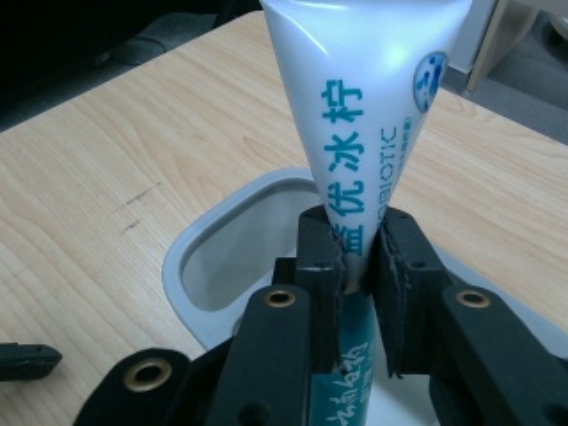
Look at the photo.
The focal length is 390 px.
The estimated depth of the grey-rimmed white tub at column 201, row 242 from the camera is fifteen centimetres.
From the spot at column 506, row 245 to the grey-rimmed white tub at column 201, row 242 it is twenty-two centimetres.
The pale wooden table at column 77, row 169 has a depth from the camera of thirty-two centimetres.
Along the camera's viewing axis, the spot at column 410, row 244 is eight centimetres out.
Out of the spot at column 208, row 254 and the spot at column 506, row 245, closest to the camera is the spot at column 208, row 254.
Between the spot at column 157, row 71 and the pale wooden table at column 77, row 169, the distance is fourteen centimetres.
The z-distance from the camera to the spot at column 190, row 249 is fourteen centimetres.
